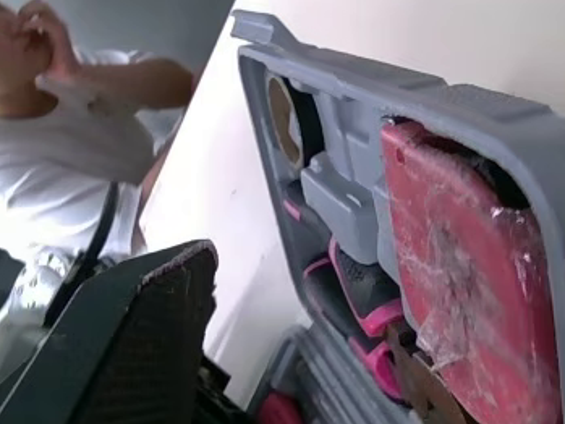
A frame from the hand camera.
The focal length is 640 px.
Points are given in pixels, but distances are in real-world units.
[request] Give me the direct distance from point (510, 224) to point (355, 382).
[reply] 0.168 m
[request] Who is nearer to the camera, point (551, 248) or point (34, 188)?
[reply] point (551, 248)
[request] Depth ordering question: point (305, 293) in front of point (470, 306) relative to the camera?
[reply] no
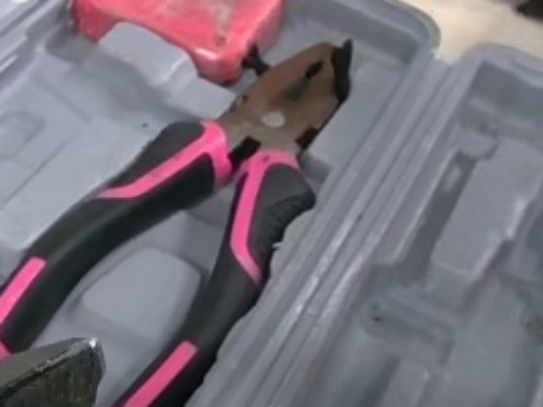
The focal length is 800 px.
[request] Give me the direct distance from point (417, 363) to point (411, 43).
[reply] 0.130 m
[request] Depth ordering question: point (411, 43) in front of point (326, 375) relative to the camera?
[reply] no
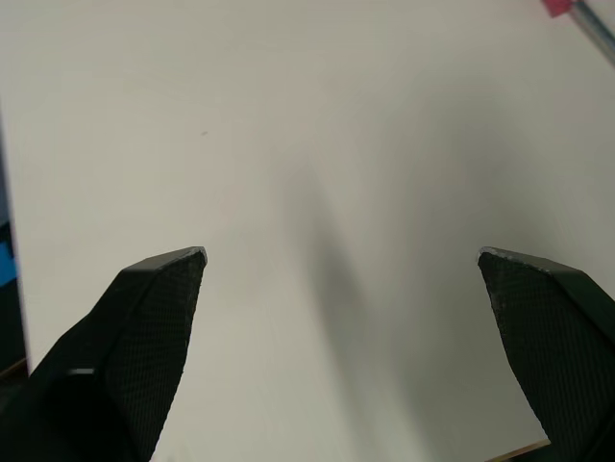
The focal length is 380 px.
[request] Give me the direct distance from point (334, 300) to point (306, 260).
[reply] 0.024 m
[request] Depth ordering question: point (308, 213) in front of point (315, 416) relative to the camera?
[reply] no
